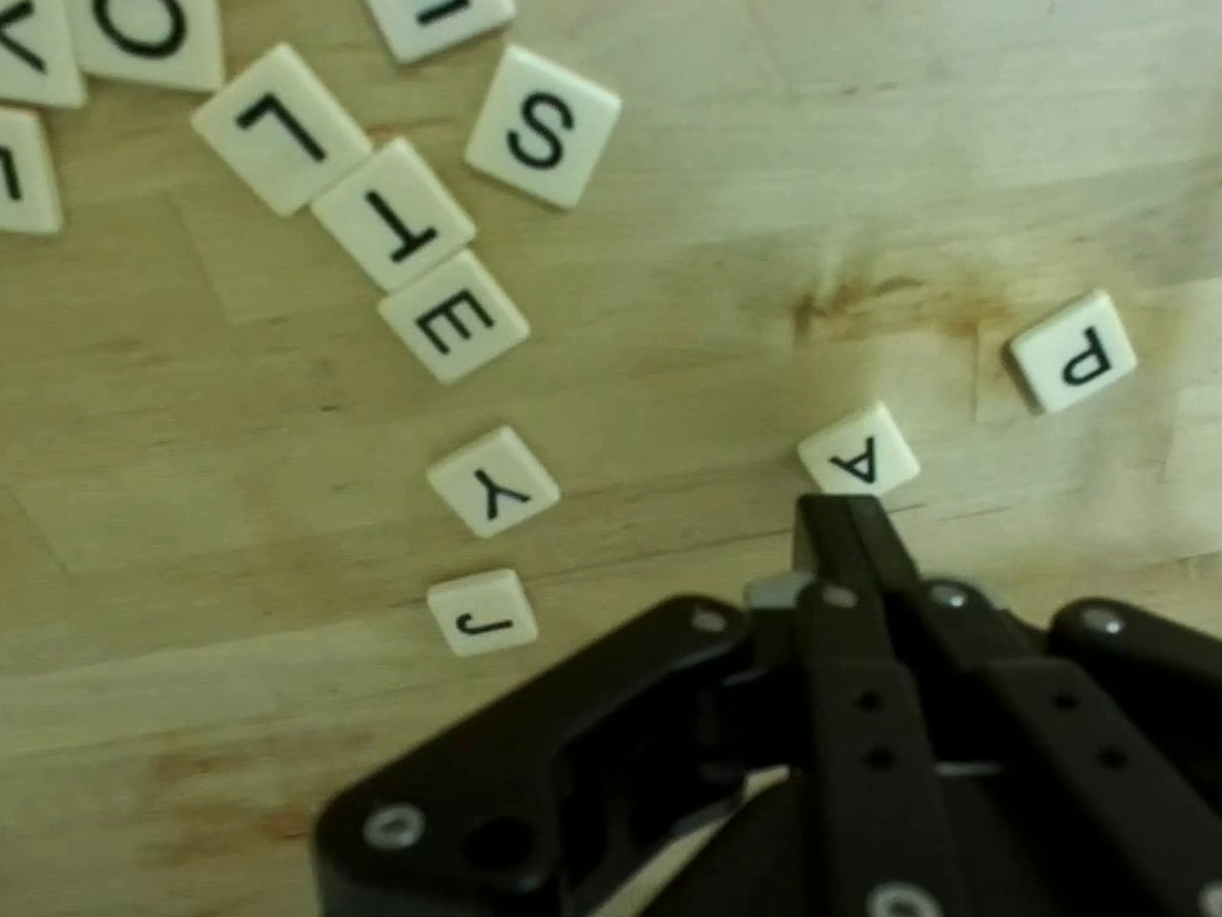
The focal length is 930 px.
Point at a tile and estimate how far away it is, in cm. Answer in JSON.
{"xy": [861, 452], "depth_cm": 18.5}
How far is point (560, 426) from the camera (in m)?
0.176
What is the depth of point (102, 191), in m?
0.145
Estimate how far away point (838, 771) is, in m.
0.086
